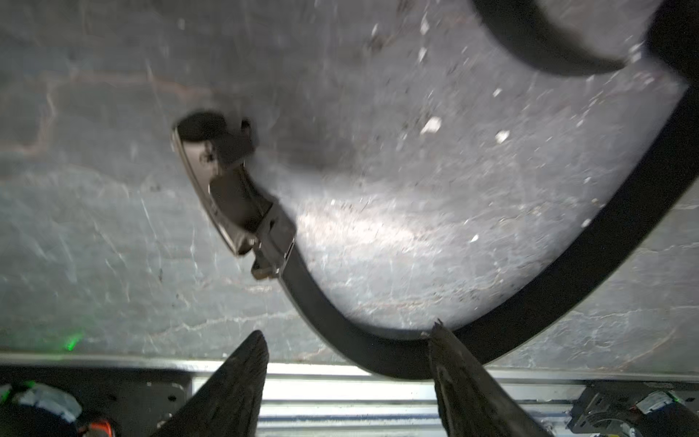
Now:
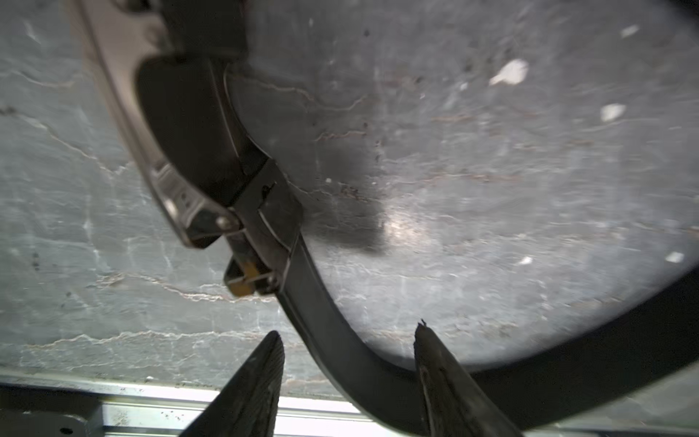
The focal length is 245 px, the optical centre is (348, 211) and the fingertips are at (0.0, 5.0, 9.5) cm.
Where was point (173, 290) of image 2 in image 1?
[241, 286]
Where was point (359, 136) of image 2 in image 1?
[348, 173]
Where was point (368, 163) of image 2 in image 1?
[356, 188]
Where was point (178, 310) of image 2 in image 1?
[244, 300]
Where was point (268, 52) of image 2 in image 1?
[292, 138]
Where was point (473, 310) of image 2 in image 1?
[445, 280]
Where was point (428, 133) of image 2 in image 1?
[389, 166]
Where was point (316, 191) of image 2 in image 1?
[326, 210]
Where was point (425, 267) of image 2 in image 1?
[404, 251]
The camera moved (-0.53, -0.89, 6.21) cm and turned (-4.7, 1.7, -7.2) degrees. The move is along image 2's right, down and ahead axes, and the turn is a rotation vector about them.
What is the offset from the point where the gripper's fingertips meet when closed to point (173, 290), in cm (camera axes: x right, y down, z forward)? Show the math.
In image 1: (241, 286)
Lens distortion: small
With the camera's turn undone = (241, 286) rotated by (4.7, -1.7, 7.2) degrees = (227, 251)
Parallax in x = 227 - 173 = 54 px
Pixels from centre = 227 - 348 = -121 px
Depth = (focal length * move right - pixels from centre * move ahead) / parallax = (245 * (-0.53) - (-121) * 6.21) / 54 = (-129.85 - (-751.41)) / 54 = 621.56 / 54 = 11.5 cm
Right of the camera ≈ -8.2 cm
Down from the camera ≈ 3.5 cm
From the fingertips = (right, down, depth) - fingertips = (-8.2, 3.5, 11.5) - (0.0, 5.0, 9.5) = (-8.2, -1.5, 2.0) cm
Between the fingers? no
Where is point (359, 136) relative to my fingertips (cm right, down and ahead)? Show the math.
In image 1: (348, 173)
Lens distortion: small
With the camera's turn undone = (348, 173) rotated by (4.7, -1.7, 7.2) degrees = (347, 152)
Parallax in y = 152 - 136 = 16 px
Pixels from centre = 152 - 211 = -59 px
Depth = (focal length * move down - pixels from centre * move ahead) / parallax = (245 * (-0.89) - (-59) * 6.21) / 16 = (-218.05 - (-366.39)) / 16 = 148.34 / 16 = 9.3 cm
Right of the camera = (x - centre x) * depth / focal length = (359 - 348) * 9.3 / 245 = 0.4 cm
Down from the camera = (y - centre y) * depth / focal length = (136 - 211) * 9.3 / 245 = -2.8 cm
From the fingertips = (right, down, depth) - fingertips = (0.4, -2.8, 9.3) - (0.0, 5.0, 9.5) = (0.4, -7.8, -0.2) cm
Between the fingers? no
